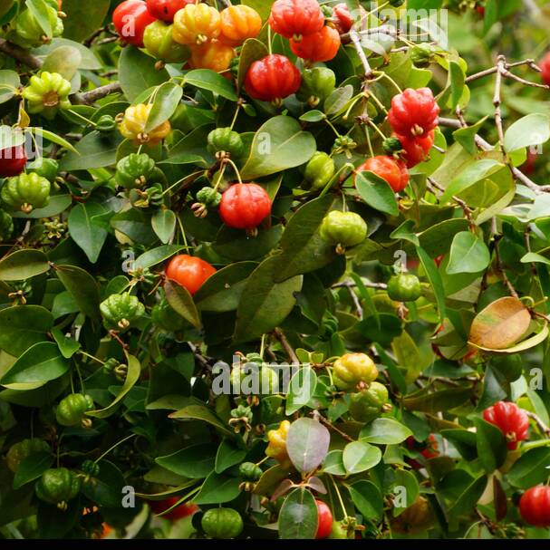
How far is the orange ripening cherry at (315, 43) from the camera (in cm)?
153.0
